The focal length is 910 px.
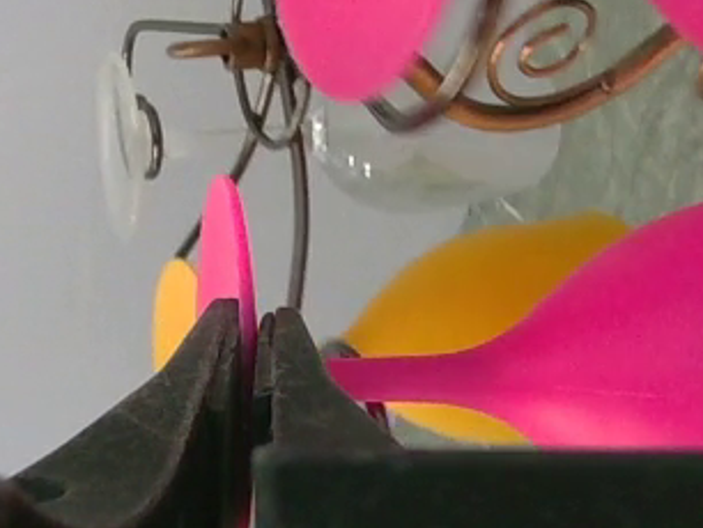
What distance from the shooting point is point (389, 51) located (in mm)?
136

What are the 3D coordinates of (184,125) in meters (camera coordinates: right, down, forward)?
(-0.108, -0.090, 0.573)

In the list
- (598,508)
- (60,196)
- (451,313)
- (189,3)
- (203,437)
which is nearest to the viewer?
(598,508)

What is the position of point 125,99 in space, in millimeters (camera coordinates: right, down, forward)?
(-83, -60, 324)

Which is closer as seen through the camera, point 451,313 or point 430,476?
point 430,476

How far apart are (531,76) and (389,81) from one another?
15.7 centimetres

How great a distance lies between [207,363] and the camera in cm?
11.5

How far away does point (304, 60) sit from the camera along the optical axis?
161 mm

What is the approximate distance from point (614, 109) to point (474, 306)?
0.331m

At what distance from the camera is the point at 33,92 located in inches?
20.12

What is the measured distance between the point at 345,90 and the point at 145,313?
544 millimetres

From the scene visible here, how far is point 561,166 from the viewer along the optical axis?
2.072ft

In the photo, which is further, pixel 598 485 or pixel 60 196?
pixel 60 196

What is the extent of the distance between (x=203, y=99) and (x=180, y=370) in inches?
18.71

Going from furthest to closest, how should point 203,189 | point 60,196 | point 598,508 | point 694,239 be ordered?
point 203,189 → point 60,196 → point 694,239 → point 598,508

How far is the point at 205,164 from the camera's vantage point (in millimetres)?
601

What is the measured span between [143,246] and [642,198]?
0.331 meters

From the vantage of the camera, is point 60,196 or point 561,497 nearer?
point 561,497

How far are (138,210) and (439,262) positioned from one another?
11.2 cm

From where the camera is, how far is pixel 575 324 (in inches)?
6.74

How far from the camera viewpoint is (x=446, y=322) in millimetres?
292

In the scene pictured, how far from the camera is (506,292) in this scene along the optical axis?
0.293 metres

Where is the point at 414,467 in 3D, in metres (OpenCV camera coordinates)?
(0.002, 0.008, 0.036)
